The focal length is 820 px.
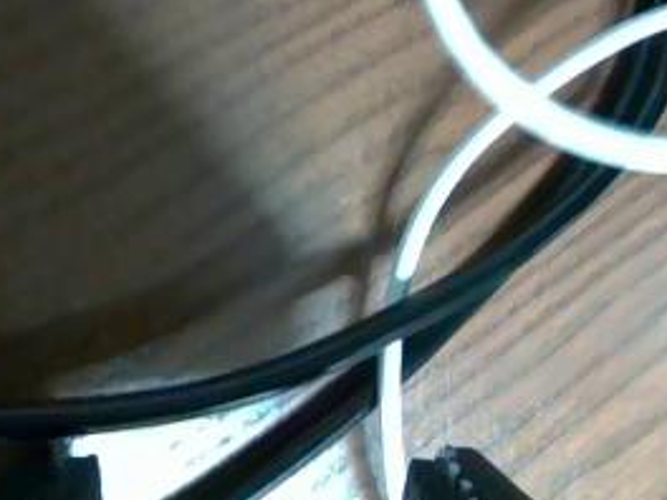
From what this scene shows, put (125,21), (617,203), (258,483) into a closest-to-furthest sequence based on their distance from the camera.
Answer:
1. (125,21)
2. (258,483)
3. (617,203)

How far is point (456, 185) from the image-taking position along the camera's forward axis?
11.9cm

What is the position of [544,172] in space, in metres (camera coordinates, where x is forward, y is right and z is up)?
(0.128, 0.032, 0.012)

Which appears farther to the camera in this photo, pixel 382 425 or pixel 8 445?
pixel 382 425

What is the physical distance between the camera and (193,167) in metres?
0.096

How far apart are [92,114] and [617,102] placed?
3.30 inches

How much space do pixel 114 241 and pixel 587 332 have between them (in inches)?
3.40

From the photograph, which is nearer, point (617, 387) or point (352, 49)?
point (352, 49)

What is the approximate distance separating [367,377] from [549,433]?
44mm

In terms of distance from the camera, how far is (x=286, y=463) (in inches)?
4.50

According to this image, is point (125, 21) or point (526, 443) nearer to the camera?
point (125, 21)

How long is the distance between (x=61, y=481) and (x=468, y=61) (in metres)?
0.072

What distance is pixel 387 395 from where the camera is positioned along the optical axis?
11.9 centimetres

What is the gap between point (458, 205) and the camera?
0.120 meters

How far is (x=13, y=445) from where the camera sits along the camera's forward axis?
0.093m

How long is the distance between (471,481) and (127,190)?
49 mm

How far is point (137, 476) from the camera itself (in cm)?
10.3

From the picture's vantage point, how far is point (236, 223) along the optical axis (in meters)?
0.101

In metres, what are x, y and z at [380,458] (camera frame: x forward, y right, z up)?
(0.124, 0.006, -0.031)

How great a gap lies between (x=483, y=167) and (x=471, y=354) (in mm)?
30

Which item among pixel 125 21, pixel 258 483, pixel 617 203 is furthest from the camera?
pixel 617 203

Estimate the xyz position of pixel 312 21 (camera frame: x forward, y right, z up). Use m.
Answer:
(0.099, -0.003, 0.028)

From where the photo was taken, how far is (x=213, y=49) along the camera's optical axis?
9.3 centimetres
